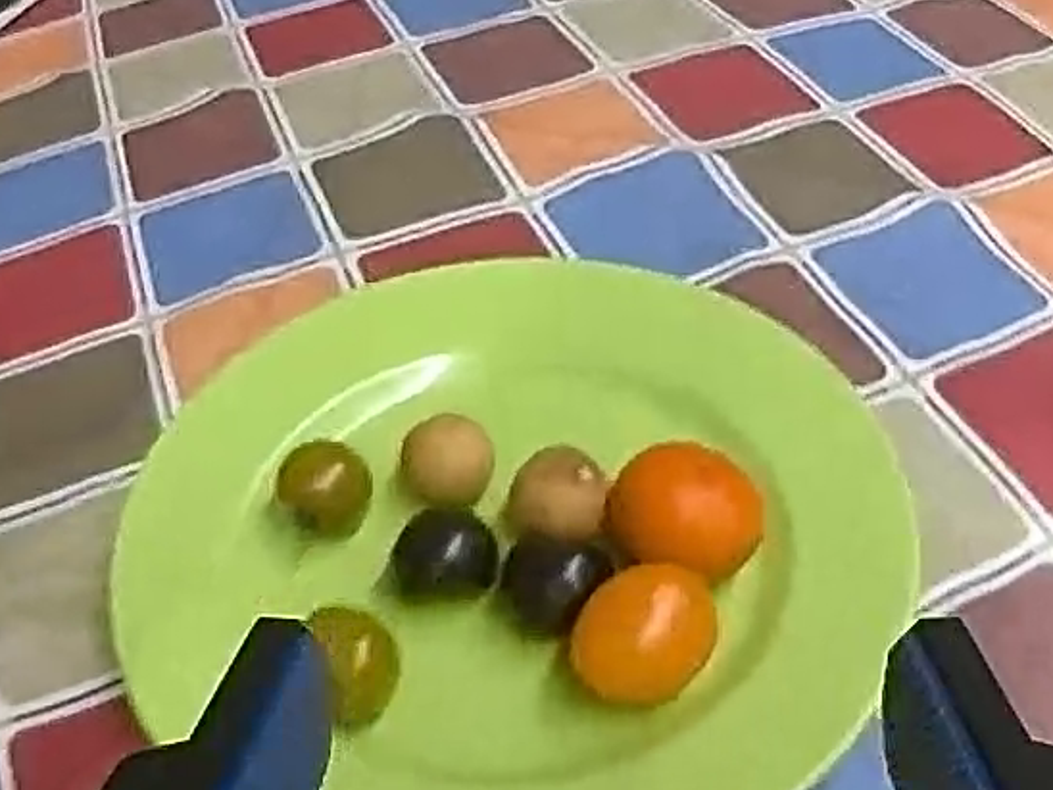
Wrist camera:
(1) which is smaller irl, the green plate at [498, 789] or the large orange at [681, 502]
Solution: The large orange
(2) I need the green plate at [498, 789] at the large orange at [681, 502]. Do I move it left or right in the picture?
Solution: Right
(3) With respect to the picture, does the green plate at [498, 789] head down or up to reach the large orange at [681, 502]?
Solution: Up
